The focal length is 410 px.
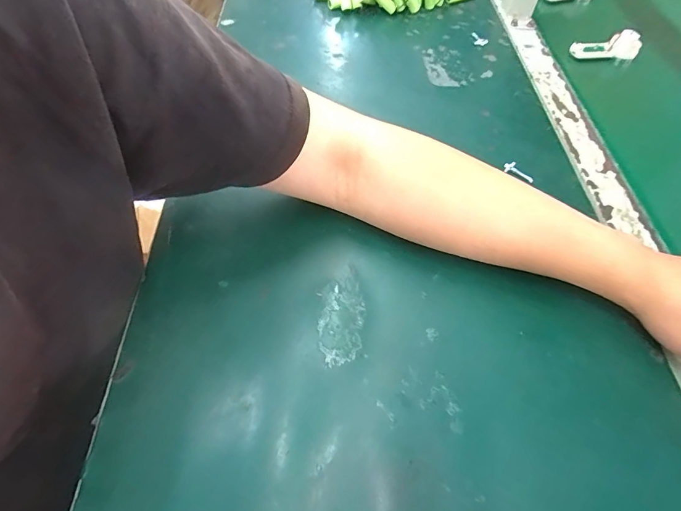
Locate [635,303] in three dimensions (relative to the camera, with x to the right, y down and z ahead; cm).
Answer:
(21.2, 3.5, 29.5)

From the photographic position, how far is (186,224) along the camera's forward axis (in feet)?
1.18

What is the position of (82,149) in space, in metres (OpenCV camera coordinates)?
(-0.129, -0.053, 0.205)

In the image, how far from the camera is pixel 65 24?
174 millimetres

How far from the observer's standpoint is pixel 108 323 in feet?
0.97

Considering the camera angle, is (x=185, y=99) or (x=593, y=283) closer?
(x=185, y=99)

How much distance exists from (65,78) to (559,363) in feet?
1.13

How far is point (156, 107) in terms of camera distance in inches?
8.62

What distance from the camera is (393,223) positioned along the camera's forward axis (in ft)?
1.09

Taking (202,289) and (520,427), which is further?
(202,289)

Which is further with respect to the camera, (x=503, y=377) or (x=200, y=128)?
(x=503, y=377)

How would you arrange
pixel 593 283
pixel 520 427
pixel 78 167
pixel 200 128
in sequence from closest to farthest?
pixel 78 167, pixel 200 128, pixel 520 427, pixel 593 283

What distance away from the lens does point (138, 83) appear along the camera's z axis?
0.21 m

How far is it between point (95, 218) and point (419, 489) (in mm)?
251

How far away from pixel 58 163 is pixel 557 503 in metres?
0.33

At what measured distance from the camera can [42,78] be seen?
0.18m

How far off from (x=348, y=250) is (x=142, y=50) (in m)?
0.20

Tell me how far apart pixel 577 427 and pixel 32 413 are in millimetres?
355

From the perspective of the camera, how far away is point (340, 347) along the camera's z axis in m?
0.30

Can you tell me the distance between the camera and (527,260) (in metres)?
0.32

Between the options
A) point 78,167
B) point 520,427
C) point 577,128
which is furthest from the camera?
point 577,128

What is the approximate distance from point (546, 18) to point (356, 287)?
2.085ft

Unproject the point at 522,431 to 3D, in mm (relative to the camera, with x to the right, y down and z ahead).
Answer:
(119, 115, 271)
